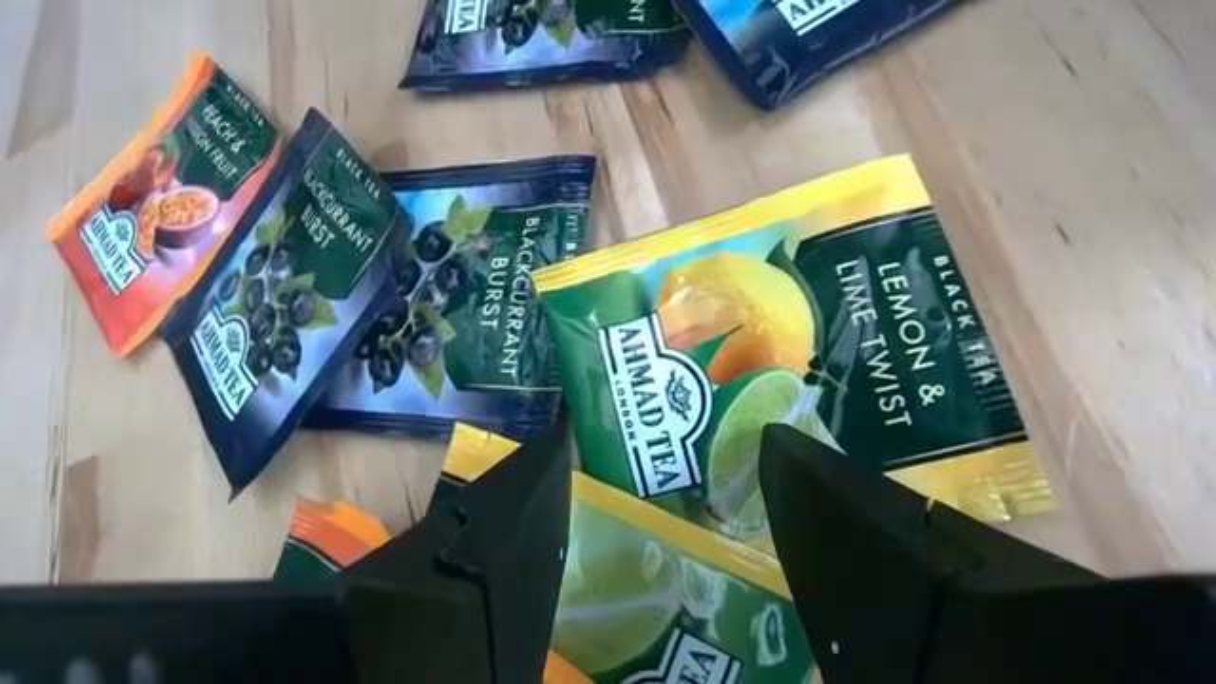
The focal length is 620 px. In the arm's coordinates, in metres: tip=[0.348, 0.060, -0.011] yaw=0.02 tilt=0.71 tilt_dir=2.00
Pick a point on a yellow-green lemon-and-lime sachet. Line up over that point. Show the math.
Yellow-green lemon-and-lime sachet: pixel (798, 361)
Going straight down, the gripper lands at: (679, 447)
Error right in the picture ~ 0.021 m
Error up in the picture ~ 0.013 m
Picture right, in the arm's axes = (cos(yaw), sin(yaw)) = (cos(0.02), sin(0.02)) = (1.000, 0.020)
Picture up, in the arm's axes = (-sin(yaw), cos(yaw)) = (-0.020, 1.000)
Move = error right * picture right + error up * picture up = 0.021 * (1.000, 0.020) + 0.013 * (-0.020, 1.000) = (0.021, 0.013) m
Goal = tip + move = (0.348, 0.060) + (0.021, 0.013) = (0.369, 0.073) m
Distance to move = sqrt(0.021**2 + 0.013**2) = 0.025 m
Lined up before the move (within 0.02 m)? 0.025 >= 0.02, so no
